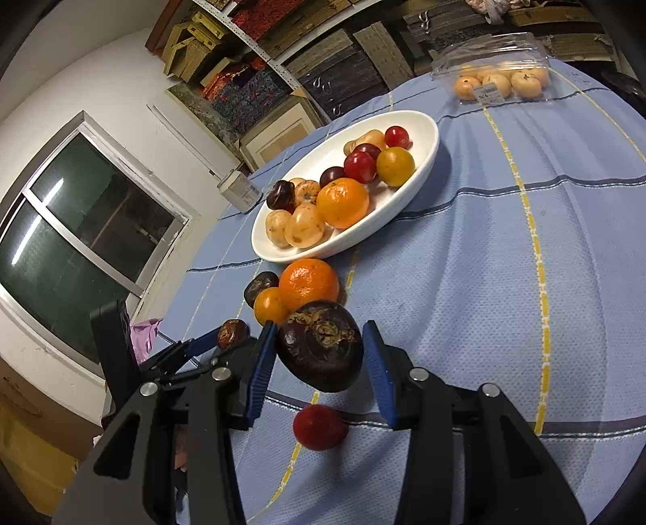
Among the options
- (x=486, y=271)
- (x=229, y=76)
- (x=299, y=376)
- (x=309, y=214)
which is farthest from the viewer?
(x=229, y=76)

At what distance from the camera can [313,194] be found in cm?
27.9

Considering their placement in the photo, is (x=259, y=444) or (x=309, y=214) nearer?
(x=259, y=444)

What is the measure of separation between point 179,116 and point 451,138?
1.694 m

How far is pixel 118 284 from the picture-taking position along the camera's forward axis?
1.061 m

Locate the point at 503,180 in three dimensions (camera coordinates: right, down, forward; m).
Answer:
(0.151, -0.070, 0.153)

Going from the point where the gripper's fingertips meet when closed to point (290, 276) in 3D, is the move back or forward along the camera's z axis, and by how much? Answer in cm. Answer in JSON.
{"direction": "forward", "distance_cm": 6.1}

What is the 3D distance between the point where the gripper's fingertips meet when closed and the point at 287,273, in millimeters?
75

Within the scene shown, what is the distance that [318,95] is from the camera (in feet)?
3.756

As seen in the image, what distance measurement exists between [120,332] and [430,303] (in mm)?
224

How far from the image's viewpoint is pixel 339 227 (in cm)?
22.5

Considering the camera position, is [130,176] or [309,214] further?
[130,176]

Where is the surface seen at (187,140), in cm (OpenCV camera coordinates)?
(-85.4, -80.9, 129.3)

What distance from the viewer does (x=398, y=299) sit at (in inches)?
6.55

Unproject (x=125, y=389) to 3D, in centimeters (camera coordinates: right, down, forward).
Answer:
(-15.0, 9.7, 13.1)

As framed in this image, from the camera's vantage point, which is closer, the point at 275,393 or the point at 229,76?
the point at 275,393

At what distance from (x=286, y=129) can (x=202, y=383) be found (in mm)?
1459

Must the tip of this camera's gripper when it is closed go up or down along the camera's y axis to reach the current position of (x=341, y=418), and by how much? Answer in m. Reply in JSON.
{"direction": "down", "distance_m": 0.056}

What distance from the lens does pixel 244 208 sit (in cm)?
51.3

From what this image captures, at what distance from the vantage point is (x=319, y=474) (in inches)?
4.65

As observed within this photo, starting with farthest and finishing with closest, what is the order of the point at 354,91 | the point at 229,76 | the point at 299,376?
1. the point at 229,76
2. the point at 354,91
3. the point at 299,376

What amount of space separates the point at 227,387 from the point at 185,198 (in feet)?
5.115

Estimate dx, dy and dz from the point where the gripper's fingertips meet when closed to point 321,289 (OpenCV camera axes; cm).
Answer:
(0.1, -1.9, 4.9)

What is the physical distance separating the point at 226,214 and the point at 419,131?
0.536 meters

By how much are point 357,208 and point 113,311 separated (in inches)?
8.57

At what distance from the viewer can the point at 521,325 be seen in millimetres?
100

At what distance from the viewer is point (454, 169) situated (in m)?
0.197
